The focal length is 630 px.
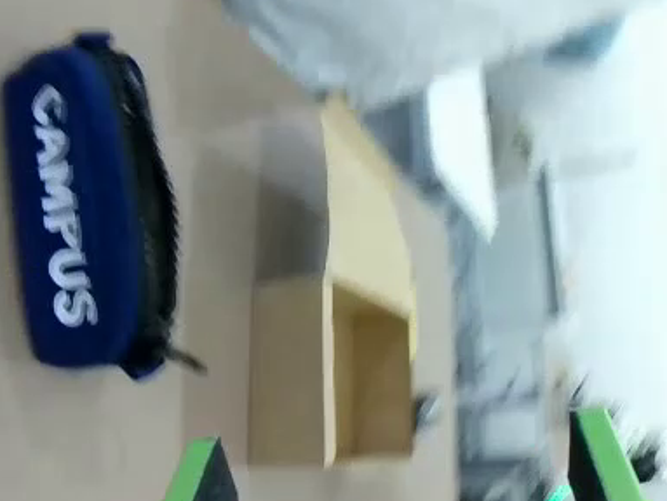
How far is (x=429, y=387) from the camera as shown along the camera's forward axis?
3.599 ft

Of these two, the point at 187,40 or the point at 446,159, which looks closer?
the point at 187,40

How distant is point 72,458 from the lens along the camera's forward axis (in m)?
0.403

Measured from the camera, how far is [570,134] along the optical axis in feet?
14.487

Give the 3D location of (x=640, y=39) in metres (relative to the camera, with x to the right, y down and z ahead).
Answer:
(2.336, -1.655, 4.298)

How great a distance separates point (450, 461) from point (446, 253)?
1.385ft

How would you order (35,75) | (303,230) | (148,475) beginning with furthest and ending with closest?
(303,230) > (148,475) > (35,75)

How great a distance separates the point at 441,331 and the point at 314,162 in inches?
20.57

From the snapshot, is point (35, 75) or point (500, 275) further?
point (500, 275)

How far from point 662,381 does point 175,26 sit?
3986 mm

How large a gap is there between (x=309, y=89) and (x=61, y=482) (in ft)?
1.946

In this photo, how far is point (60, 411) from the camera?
15.82 inches

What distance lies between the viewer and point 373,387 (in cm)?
80.5

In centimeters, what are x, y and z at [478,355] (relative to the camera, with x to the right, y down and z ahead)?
(91.4, 67.2, 391.4)

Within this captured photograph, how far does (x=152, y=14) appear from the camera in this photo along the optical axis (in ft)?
1.778

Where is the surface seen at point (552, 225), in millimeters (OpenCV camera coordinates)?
(1215, -143, 3366)

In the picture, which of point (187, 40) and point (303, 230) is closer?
point (187, 40)

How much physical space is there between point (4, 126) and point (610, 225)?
4300mm

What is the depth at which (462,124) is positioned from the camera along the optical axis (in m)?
1.579

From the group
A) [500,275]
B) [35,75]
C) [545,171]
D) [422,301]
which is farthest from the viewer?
[500,275]

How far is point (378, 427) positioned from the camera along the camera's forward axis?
792 millimetres

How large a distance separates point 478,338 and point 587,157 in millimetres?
1598

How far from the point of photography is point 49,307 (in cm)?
38.1
